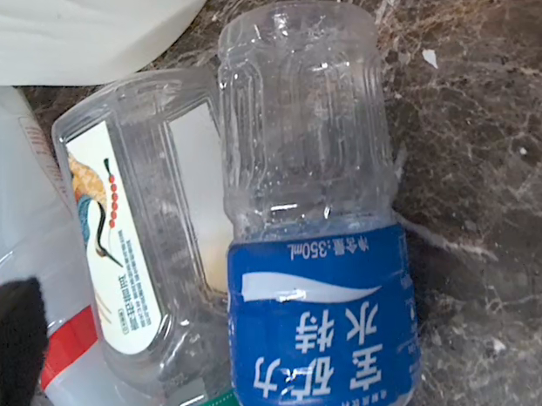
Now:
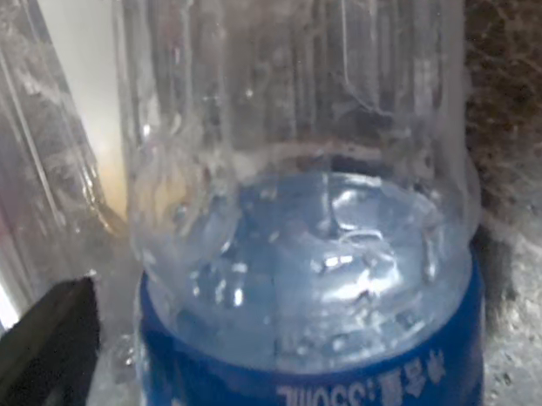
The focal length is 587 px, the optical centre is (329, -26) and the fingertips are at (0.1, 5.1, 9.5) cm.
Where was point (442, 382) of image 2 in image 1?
[366, 252]
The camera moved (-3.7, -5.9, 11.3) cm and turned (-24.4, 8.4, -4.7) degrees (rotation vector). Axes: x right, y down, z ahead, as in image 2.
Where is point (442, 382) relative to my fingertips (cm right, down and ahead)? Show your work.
Match in image 1: (366, 252)
Lens distortion: small
Without the rotation = (366, 252) rotated by (24.4, -8.4, 4.7) degrees = (268, -18)
Disparity in y = -18 − 382 = -400 px
Pixels from centre = -18 − (-26) = 8 px
Depth = (focal length × move down − pixels from centre × move ahead) / disparity = (587 × (-5.9) − 8 × 11.3) / (-400) = (-3463.3 − 90.4) / (-400) = -3553.7 / (-400) = 8.9 cm
Right of the camera ≈ 1.7 cm
Down from the camera ≈ 5.8 cm
Offset = (right, down, depth) − fingertips = (1.7, 5.8, 8.9) − (0.1, 5.1, 9.5) = (1.6, 0.7, -0.6) cm
Between the fingers? yes
